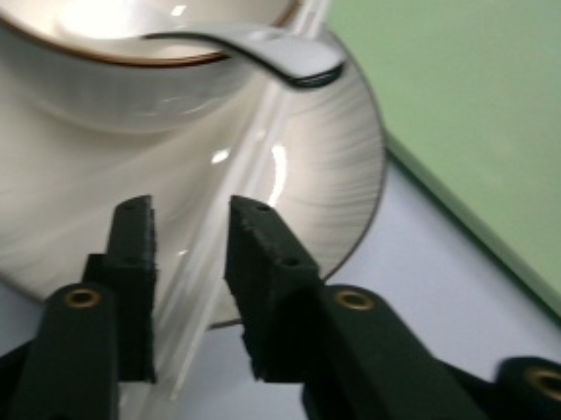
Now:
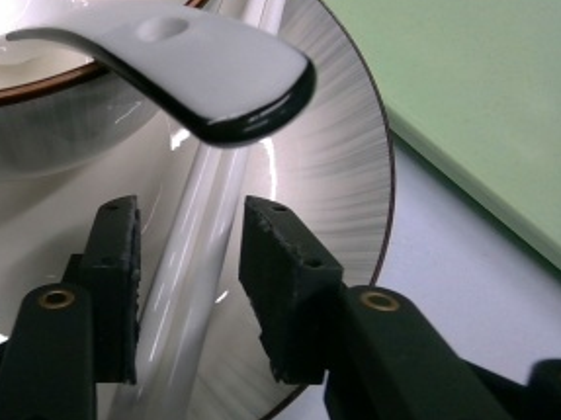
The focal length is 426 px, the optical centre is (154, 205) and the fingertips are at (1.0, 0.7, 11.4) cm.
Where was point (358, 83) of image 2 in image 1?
[364, 107]
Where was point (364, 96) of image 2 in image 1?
[367, 116]
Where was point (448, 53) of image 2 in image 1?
[436, 100]
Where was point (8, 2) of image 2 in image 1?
[124, 20]
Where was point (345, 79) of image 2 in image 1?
[354, 104]
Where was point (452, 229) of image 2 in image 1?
[427, 224]
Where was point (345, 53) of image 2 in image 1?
[356, 86]
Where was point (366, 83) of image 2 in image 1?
[369, 107]
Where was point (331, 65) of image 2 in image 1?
[344, 94]
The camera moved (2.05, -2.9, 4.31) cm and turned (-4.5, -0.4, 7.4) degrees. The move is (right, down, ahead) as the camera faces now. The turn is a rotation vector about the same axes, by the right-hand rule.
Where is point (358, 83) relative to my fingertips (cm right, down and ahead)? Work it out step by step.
Match in image 1: (364, 107)
Lens distortion: small
Corrected for the turn = (364, 107) rotated by (4.5, 0.4, -7.4) degrees = (356, 43)
Parallax in y = 43 - 83 = -40 px
Pixels from centre = 43 - 205 = -162 px
Depth = (focal length · move down - pixels from centre · move ahead) / parallax = (426 · (-2.9) - (-162) · 4.31) / (-40) = (-1235.4 - (-698.22)) / (-40) = -537.18 / (-40) = 13.4 cm
Right of the camera = (x - centre x) · depth / focal length = (358 - 154) · 13.4 / 426 = 6.4 cm
Down from the camera = (y - centre y) · depth / focal length = (83 - 205) · 13.4 / 426 = -3.8 cm
Offset = (right, down, depth) - fingertips = (6.4, -3.8, 13.4) - (1.0, 0.7, 11.4) = (5.4, -4.5, 2.0) cm
Is that point where the fingertips would close? no
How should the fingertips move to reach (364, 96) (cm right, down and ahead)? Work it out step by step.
Match in image 1: (367, 116)
Lens distortion: small
Corrected for the turn = (367, 116) rotated by (4.5, 0.4, -7.4) degrees = (360, 52)
Parallax in y = 52 - 96 = -44 px
Pixels from centre = 52 - 205 = -153 px
Depth = (focal length · move down - pixels from centre · move ahead) / parallax = (426 · (-2.9) - (-153) · 4.31) / (-44) = (-1235.4 - (-659.43)) / (-44) = -575.97 / (-44) = 13.1 cm
Right of the camera = (x - centre x) · depth / focal length = (364 - 154) · 13.1 / 426 = 6.5 cm
Down from the camera = (y - centre y) · depth / focal length = (96 - 205) · 13.1 / 426 = -3.4 cm
Offset = (right, down, depth) - fingertips = (6.5, -3.4, 13.1) - (1.0, 0.7, 11.4) = (5.5, -4.1, 1.7) cm
Is that point where the fingertips would close? no
